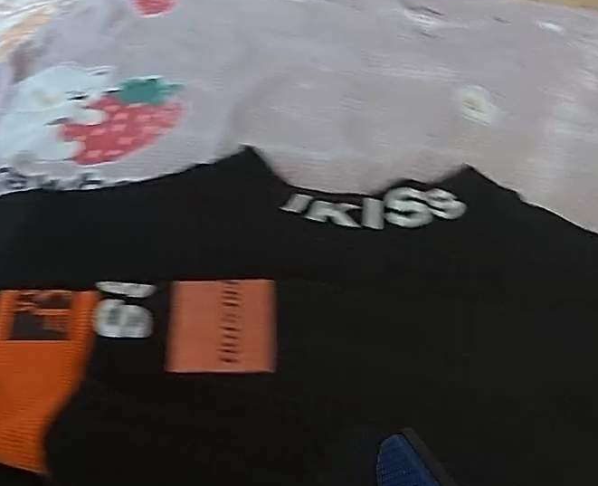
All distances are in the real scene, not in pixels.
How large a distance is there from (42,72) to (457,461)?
0.433 meters

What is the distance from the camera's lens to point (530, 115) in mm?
371

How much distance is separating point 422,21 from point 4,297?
1.501 ft

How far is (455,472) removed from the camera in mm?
175

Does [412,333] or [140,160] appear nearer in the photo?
[412,333]

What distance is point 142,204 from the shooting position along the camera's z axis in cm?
29.0

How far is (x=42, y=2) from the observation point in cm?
73.0

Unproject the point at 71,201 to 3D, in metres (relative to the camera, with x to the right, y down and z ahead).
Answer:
(-0.126, -0.025, 0.292)

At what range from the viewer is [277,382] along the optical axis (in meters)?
0.207

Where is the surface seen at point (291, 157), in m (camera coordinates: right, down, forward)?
(-0.003, -0.051, 0.336)

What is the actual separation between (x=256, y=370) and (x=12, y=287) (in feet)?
0.413

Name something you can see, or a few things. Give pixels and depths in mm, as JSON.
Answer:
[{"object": "small black sweater", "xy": [385, 393], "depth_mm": 201}, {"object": "lilac strawberry-print blanket", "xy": [340, 85], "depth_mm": 402}]

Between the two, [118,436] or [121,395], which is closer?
[118,436]

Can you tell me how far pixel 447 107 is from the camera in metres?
0.374

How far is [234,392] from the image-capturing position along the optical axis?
0.204 m

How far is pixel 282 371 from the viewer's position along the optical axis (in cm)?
21.1

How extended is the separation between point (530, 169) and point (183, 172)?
0.211 meters

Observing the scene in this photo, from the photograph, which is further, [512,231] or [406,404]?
[512,231]
